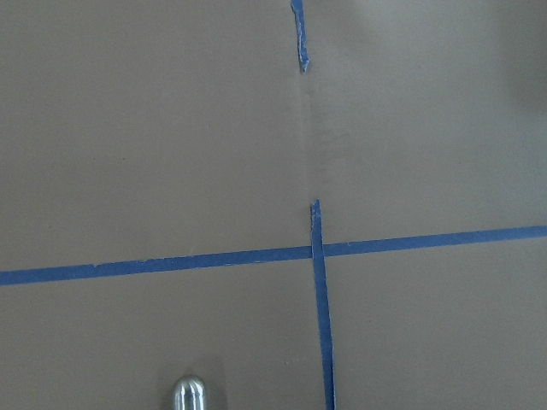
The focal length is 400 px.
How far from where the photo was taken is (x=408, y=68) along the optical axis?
13.55 inches

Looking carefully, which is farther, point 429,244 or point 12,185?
point 429,244

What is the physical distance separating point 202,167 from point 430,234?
19.6 centimetres

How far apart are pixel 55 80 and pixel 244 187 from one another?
0.16 meters

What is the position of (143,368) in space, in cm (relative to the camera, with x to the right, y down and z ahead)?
(-9.5, 11.7, 28.7)

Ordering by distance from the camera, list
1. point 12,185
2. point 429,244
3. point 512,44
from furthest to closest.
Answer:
point 512,44
point 429,244
point 12,185

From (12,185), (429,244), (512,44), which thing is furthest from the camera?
(512,44)

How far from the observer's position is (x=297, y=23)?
33.1 cm

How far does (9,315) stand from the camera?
0.905 ft

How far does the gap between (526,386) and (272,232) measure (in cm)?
25.6

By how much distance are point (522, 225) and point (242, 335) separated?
0.26 m

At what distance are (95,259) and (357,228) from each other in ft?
0.66

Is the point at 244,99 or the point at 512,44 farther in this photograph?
the point at 512,44

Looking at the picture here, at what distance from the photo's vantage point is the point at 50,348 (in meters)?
0.28

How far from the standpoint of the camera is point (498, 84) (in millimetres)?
358

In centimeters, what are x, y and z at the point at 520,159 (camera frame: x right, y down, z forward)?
(22.1, -4.3, 35.5)

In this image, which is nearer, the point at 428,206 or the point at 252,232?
the point at 252,232

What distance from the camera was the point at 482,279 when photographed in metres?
0.34

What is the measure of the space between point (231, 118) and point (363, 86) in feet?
0.38

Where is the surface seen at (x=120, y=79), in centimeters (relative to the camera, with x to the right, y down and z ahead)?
(-11.7, -9.8, 30.3)

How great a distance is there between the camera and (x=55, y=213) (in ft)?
0.94

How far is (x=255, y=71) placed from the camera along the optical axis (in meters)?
0.32

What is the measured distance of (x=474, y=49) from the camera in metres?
0.36
